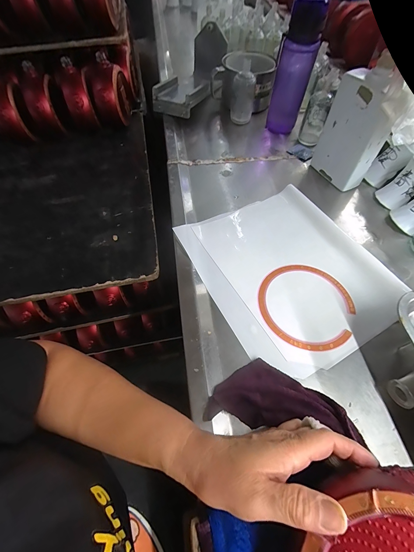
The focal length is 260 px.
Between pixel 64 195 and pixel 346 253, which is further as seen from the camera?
pixel 64 195

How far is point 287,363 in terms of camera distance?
0.337 metres

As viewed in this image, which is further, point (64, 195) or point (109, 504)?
point (64, 195)

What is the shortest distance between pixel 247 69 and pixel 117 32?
1.390 ft

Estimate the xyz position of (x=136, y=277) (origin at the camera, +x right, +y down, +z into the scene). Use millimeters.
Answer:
(-128, 2, 469)

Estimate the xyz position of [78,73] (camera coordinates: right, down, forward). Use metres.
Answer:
(-0.315, -0.496, 0.636)

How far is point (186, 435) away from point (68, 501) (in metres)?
0.094

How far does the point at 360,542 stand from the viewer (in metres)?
0.165

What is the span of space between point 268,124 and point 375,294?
18.63 inches

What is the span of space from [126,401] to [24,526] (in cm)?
10.4

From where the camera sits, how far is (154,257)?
1.600 feet

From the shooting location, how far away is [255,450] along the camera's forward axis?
0.200 metres

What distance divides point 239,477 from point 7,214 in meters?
0.649

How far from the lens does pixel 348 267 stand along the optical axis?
0.422 meters

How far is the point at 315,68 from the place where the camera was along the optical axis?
63.2 centimetres

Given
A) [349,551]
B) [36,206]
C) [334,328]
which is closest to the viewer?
[349,551]

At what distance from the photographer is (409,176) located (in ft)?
1.536

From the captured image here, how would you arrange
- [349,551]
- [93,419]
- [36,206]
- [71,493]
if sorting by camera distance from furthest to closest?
[36,206] → [93,419] → [71,493] → [349,551]

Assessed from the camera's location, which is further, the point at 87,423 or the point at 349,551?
the point at 87,423

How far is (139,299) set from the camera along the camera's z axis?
0.563 meters

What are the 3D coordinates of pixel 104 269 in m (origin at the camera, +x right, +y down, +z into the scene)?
(-0.189, -0.012, 0.480)

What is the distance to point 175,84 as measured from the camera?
699mm

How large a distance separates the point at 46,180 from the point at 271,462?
70.3cm
